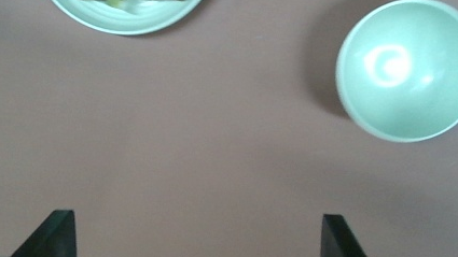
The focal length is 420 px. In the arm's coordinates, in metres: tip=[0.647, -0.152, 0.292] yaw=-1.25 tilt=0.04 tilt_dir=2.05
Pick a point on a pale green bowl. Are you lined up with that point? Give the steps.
Pale green bowl: pixel (412, 58)
Going straight down, the gripper lands at: (227, 110)
Gap right in the picture ~ 0.193 m
Gap up in the picture ~ 0.054 m
Picture right, in the arm's axes = (cos(yaw), sin(yaw)) = (cos(-1.25), sin(-1.25)) = (0.315, -0.949)
Picture up, in the arm's axes = (-sin(yaw), cos(yaw)) = (0.949, 0.315)
Move = gap right * picture right + gap up * picture up = 0.193 * (0.315, -0.949) + 0.054 * (0.949, 0.315) = (0.112, -0.166) m
Target = tip + move = (0.647, -0.152) + (0.112, -0.166) = (0.759, -0.318) m
Distance to move = sqrt(0.112**2 + (-0.166)**2) = 0.200 m
Lined up (within 0.02 m)? 0.200 >= 0.02, so no
